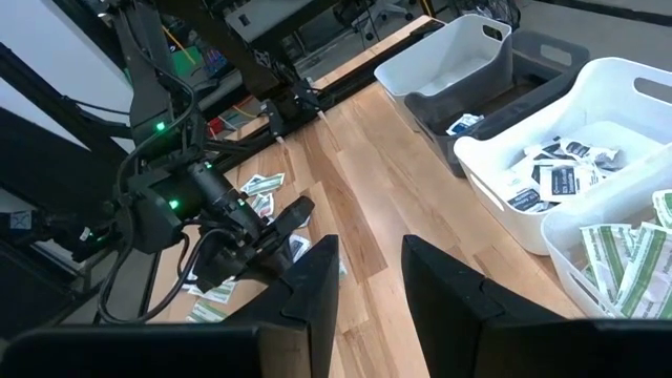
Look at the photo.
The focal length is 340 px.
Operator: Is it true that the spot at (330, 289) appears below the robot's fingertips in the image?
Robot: yes
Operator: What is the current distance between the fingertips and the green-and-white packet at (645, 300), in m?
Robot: about 0.26 m
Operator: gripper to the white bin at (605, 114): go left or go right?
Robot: right
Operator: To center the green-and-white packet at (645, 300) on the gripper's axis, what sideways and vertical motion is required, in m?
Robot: right 0.21 m; down 0.11 m
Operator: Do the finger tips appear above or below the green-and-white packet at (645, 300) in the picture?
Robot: above
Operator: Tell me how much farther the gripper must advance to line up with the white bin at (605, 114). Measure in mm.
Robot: about 298 mm
